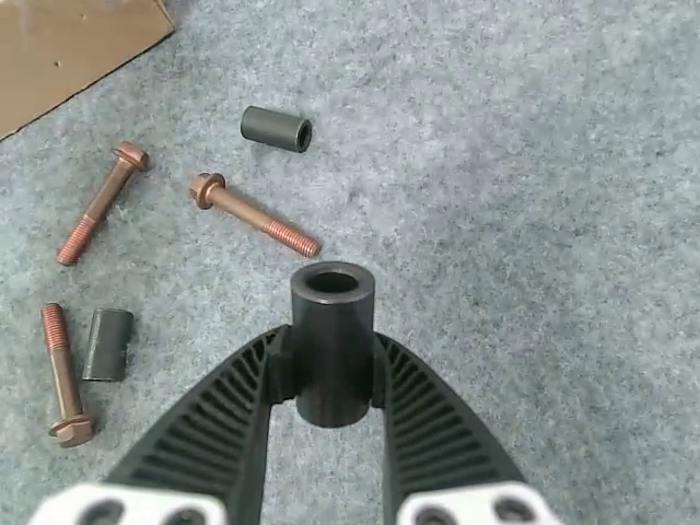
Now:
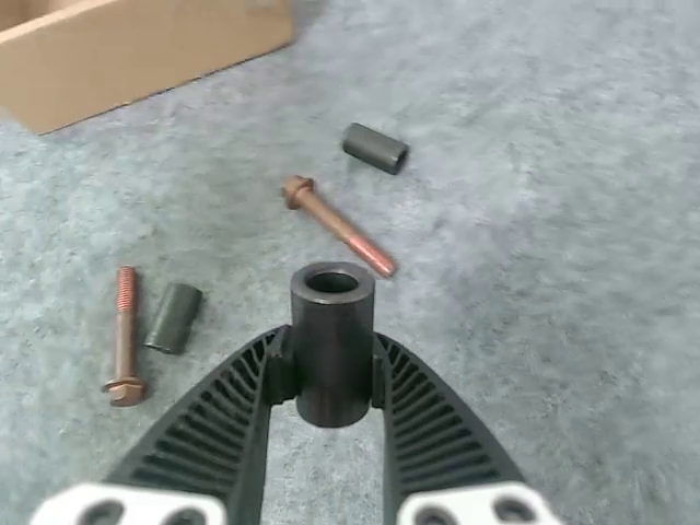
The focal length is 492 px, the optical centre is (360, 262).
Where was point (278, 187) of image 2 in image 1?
[186, 189]
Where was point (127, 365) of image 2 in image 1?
[70, 404]
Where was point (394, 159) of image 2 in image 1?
[297, 136]
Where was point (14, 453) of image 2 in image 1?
out of view
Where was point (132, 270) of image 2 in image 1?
[57, 306]
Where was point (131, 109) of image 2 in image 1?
[19, 138]
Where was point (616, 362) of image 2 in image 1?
[543, 292]
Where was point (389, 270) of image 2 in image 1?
[313, 250]
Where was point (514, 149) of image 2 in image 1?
[414, 101]
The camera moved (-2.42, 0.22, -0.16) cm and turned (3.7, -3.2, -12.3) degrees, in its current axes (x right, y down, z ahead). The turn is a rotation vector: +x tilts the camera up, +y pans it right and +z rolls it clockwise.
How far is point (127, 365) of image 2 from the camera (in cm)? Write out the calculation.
In image 1: (70, 404)
Lens distortion: small
Corrected for the turn = (70, 404) rotated by (-3.7, 3.2, 12.3) degrees = (75, 372)
Shift in x = 75 - 127 = -52 px
Pixels from centre = 75 - 360 = -285 px
Depth = (focal length * move right - pixels from centre * move ahead) / shift = (492 * (-2.42) - (-285) * (-0.16)) / (-52) = (-1190.64 - 45.6) / (-52) = -1236.24 / (-52) = 23.8 cm
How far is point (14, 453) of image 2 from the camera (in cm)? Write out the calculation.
In image 1: out of view, so can't triangulate
Depth by eye ≈ 24.3 cm
